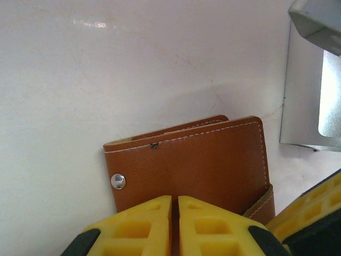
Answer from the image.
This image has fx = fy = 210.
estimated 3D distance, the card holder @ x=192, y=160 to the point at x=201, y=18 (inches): 3.2
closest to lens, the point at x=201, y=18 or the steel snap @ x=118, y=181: steel snap @ x=118, y=181
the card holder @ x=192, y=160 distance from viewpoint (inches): 3.7
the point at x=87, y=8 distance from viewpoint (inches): 3.6
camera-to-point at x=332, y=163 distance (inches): 6.9
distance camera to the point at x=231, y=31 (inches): 5.1
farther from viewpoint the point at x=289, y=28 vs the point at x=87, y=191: point at x=289, y=28
